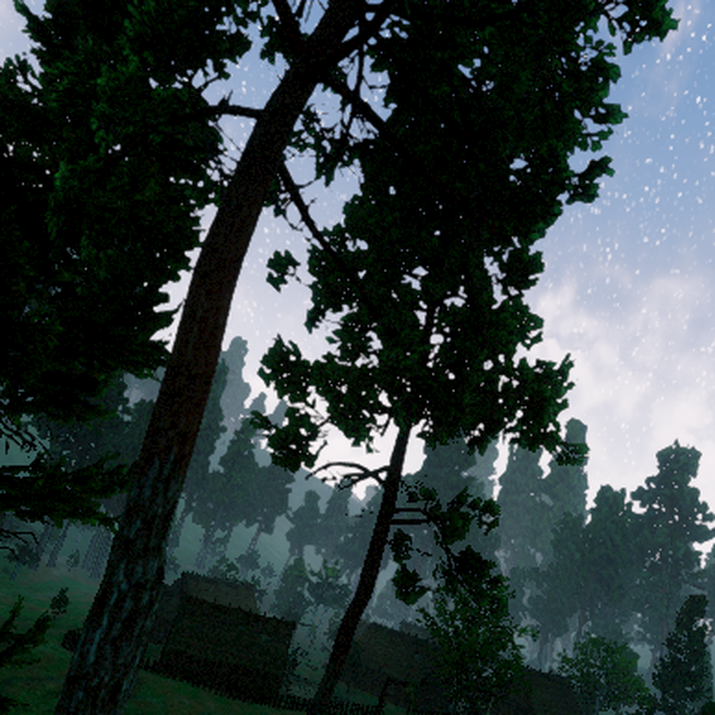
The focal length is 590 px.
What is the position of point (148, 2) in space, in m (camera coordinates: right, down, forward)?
(-4.27, -7.19, 13.76)

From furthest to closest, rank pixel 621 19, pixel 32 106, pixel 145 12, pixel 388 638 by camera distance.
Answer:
pixel 388 638 > pixel 32 106 > pixel 145 12 > pixel 621 19

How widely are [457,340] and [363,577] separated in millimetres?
8614

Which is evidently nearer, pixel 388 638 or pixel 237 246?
pixel 237 246

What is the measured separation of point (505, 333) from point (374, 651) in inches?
2669

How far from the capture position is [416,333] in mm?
17219

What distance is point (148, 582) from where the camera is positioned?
8.82m

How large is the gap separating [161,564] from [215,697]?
44506 millimetres

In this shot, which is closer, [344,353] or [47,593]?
[344,353]

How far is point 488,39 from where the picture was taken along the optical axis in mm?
15450

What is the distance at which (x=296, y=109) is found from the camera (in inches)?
539

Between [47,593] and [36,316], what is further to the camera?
[47,593]

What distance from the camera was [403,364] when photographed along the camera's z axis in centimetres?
1635

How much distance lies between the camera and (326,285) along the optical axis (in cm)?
1952

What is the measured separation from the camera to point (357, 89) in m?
20.1

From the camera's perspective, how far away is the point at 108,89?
11930mm

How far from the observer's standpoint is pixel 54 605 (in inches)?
2505

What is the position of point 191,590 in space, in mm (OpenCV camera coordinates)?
(-22198, 31585, 76855)

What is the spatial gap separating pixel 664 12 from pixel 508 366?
8.86 metres

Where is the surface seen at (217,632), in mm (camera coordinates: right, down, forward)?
(-14729, 29228, 59556)

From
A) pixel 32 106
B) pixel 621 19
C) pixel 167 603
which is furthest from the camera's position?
pixel 167 603

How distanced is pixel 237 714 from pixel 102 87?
46.1 m

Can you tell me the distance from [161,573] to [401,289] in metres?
11.5
